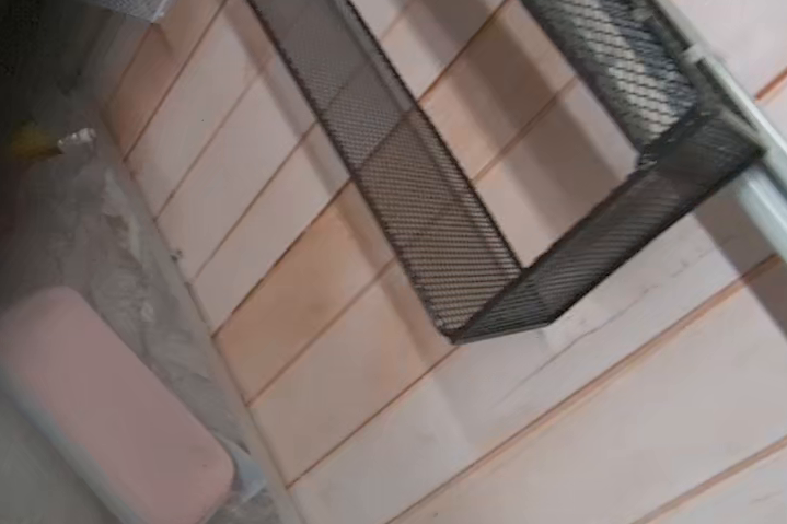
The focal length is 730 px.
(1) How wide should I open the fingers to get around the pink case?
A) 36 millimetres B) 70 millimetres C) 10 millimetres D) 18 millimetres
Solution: B
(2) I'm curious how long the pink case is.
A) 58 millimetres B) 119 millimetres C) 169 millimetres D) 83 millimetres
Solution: C
